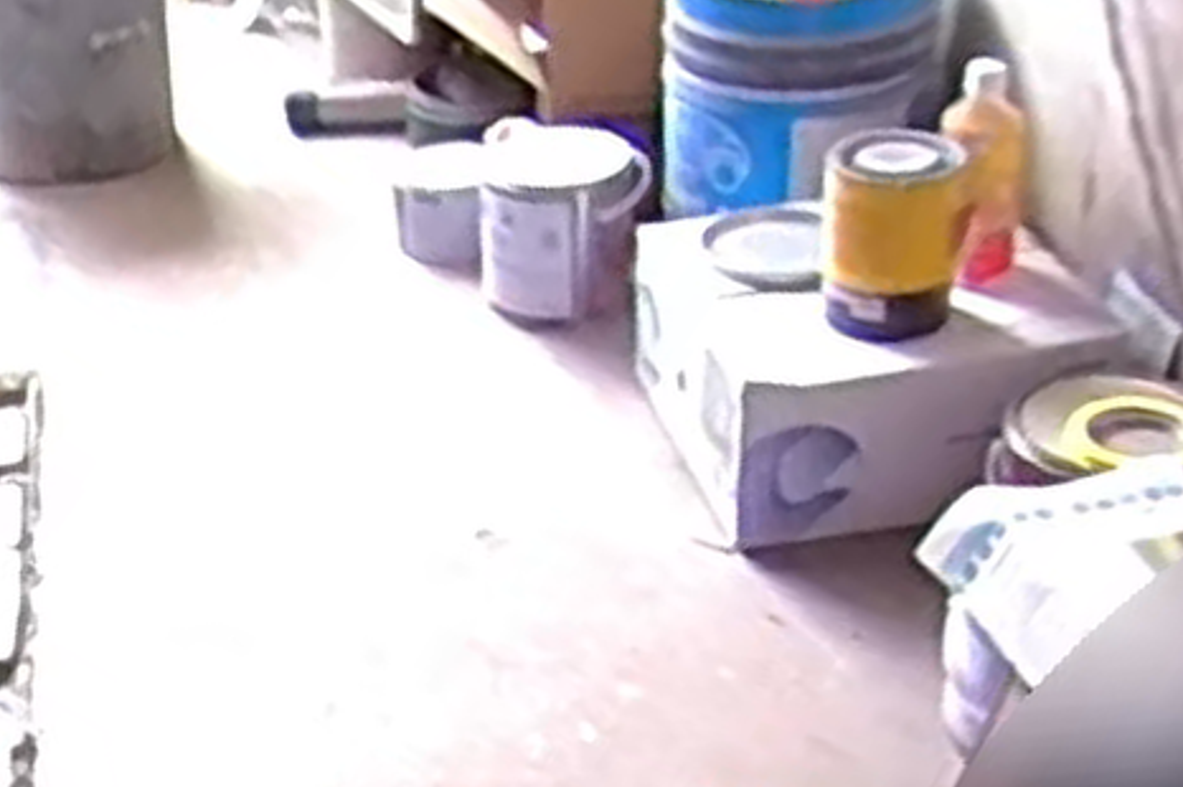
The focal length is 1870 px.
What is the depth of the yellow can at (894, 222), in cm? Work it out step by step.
Endpoints: (895, 127), (895, 342)
True size ≈ 17.9 cm
Size in pixels = 342 − 127 = 215 px
Depth = focal length × true size / size in pixels = 1870 × 17.9 / 215 = 155.7 cm
